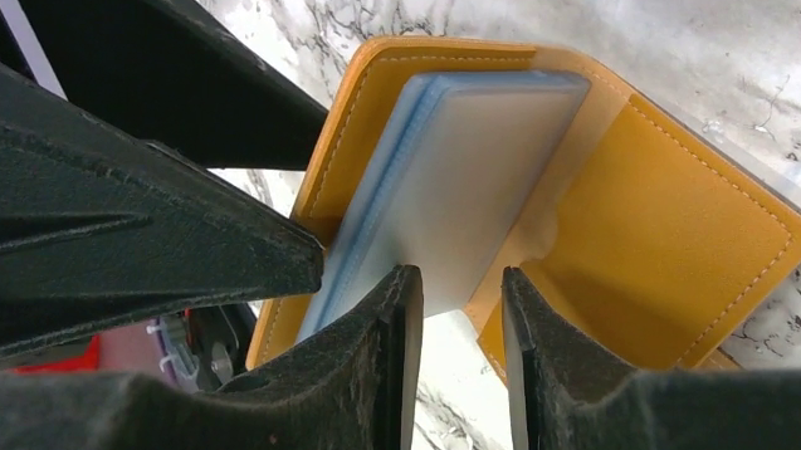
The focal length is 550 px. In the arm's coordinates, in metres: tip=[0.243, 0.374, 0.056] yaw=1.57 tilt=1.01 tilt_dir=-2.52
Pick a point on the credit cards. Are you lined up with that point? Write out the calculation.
Credit cards: at (459, 192)
Spot straight below the gripper: (537, 258)
Error right in the picture ≈ 0.000 m
Error up in the picture ≈ 0.023 m
Picture right, in the arm's axes = (cos(yaw), sin(yaw)) = (cos(1.57), sin(1.57)) = (0.001, 1.000)
Picture up, in the arm's axes = (-sin(yaw), cos(yaw)) = (-1.000, 0.001)
Move = error right × picture right + error up × picture up = 0.000 × (0.001, 1.000) + 0.023 × (-1.000, 0.001) = (-0.023, 0.000) m
New position = tip + move = (0.243, 0.374) + (-0.023, 0.000) = (0.220, 0.374) m
Length of the move = √((-0.023)² + 0.000²) = 0.023 m
Lined up (within 0.02 m)? 0.023 ≥ 0.02, so no
